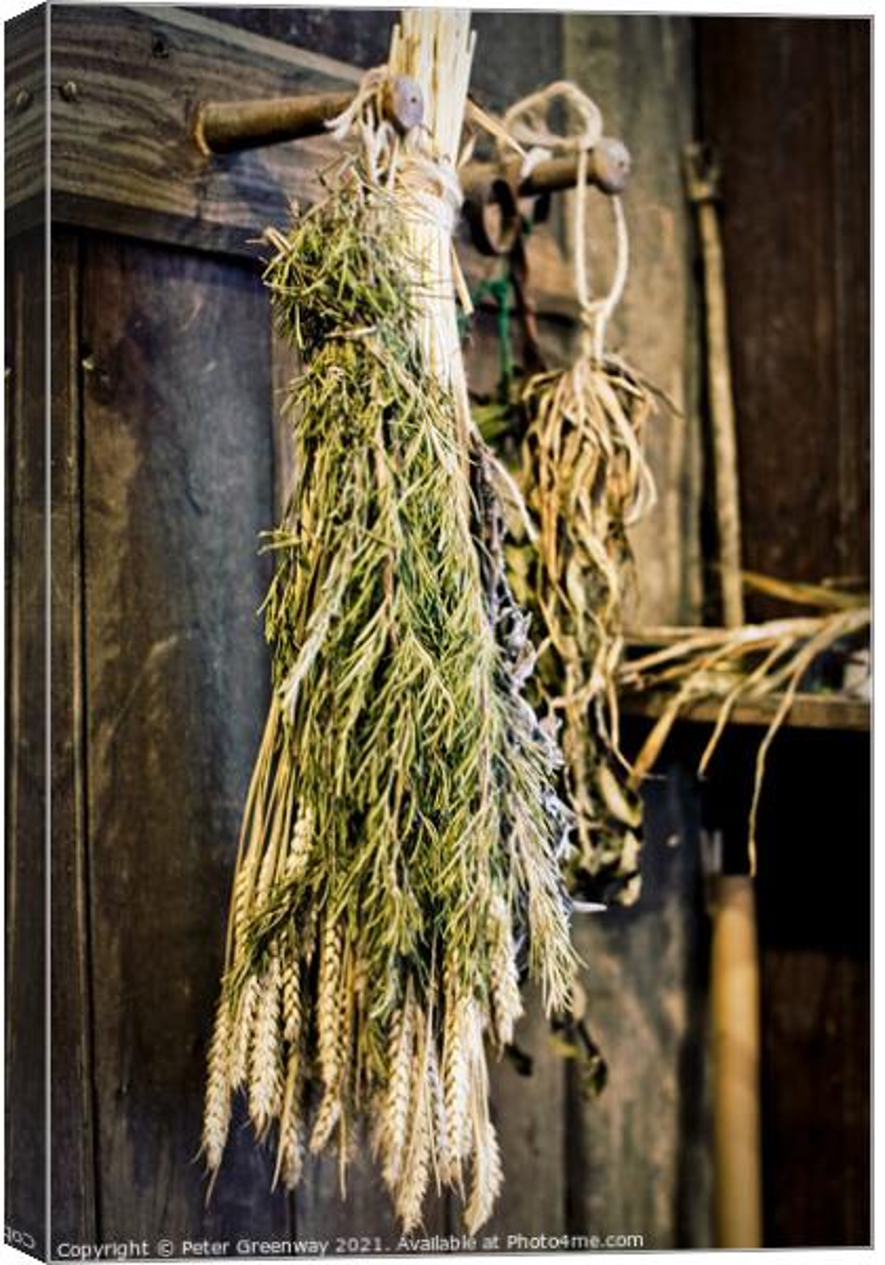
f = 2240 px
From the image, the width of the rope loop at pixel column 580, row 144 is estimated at 0.054 metres.
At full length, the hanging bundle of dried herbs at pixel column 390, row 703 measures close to 0.580 metres.
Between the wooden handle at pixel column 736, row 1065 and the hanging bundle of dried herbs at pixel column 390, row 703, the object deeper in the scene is the wooden handle.
